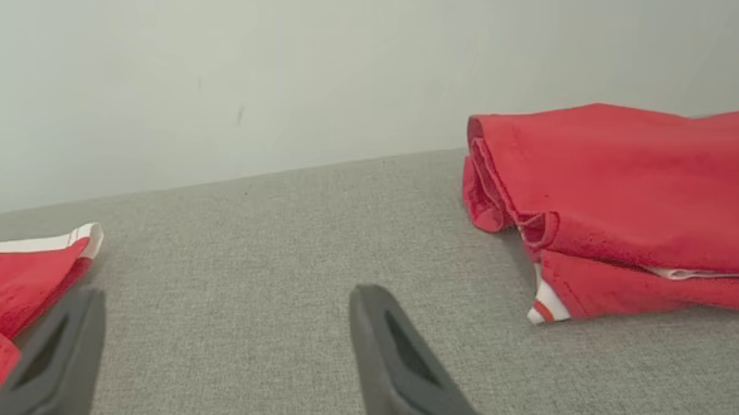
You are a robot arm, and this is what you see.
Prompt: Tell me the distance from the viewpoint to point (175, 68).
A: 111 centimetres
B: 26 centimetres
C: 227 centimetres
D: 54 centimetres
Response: D

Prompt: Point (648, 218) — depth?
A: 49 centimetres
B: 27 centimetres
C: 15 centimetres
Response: B

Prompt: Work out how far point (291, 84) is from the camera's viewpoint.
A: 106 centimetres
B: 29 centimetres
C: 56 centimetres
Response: C

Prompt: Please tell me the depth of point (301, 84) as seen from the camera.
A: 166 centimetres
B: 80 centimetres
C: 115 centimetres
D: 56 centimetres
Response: D

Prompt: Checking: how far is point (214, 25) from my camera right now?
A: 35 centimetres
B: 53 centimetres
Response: B

